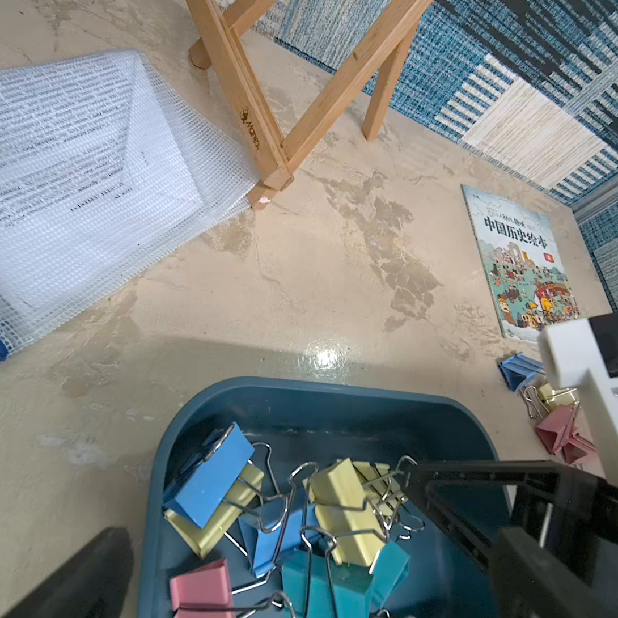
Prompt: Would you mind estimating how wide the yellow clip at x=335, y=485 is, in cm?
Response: Around 3.3 cm, I'd say.

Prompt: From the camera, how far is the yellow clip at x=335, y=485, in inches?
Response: Depth: 9.1 in.

